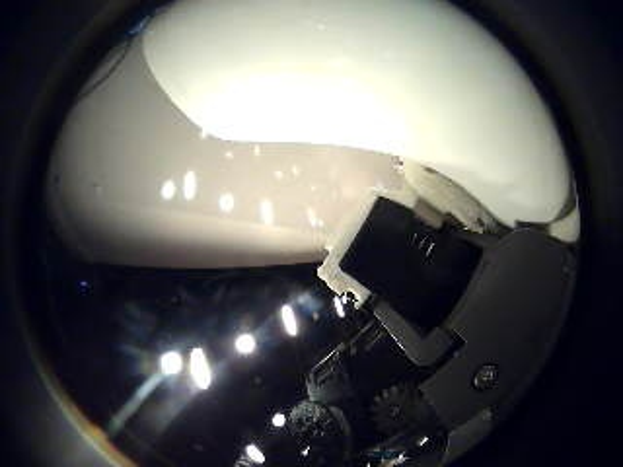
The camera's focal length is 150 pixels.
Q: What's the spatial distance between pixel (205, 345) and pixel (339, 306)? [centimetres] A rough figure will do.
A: Straight line: 375 centimetres.
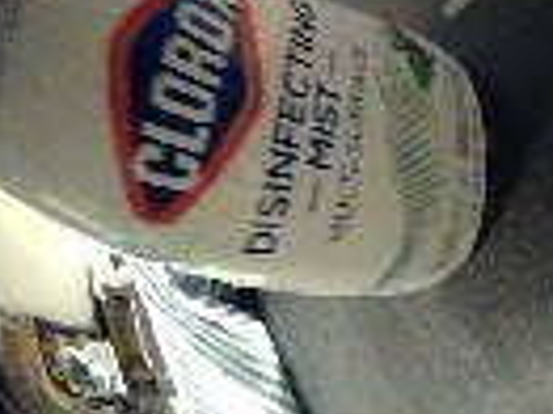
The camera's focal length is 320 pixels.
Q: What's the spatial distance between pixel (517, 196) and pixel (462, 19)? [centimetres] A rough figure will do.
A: Straight line: 9 centimetres.
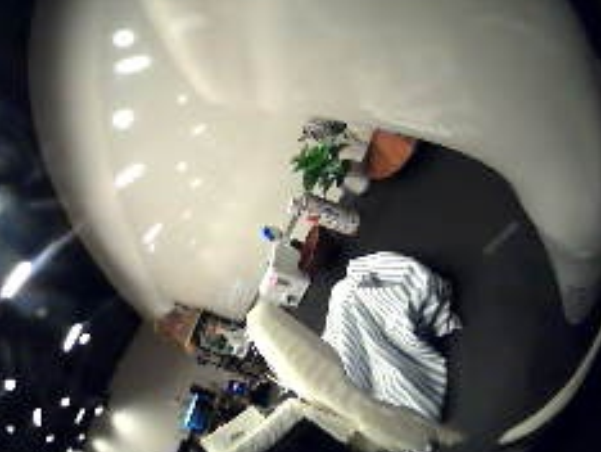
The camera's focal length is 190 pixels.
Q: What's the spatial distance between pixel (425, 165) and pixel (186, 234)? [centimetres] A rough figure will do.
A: Straight line: 141 centimetres.
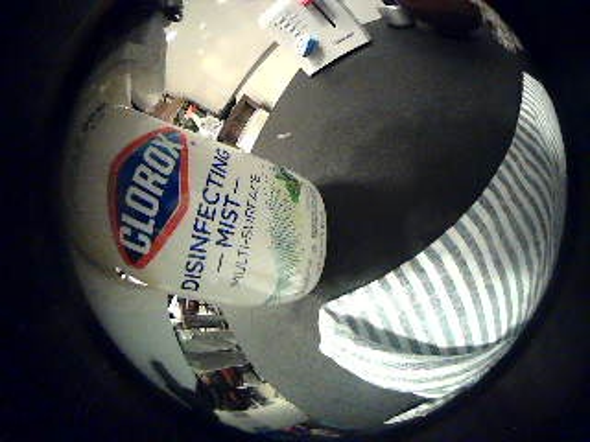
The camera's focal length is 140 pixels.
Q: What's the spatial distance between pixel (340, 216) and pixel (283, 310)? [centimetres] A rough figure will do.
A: Straight line: 11 centimetres.
